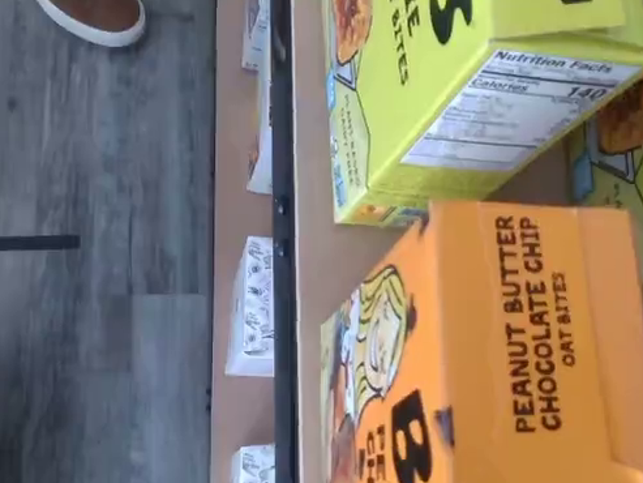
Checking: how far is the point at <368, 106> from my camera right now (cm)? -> about 28.2 centimetres
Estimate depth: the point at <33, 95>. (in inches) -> about 42.7 inches
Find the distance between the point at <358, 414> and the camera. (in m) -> about 0.230 metres
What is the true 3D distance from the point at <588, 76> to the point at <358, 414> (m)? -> about 0.113 metres
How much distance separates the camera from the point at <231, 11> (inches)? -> about 42.8 inches
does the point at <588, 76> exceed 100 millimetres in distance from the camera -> yes
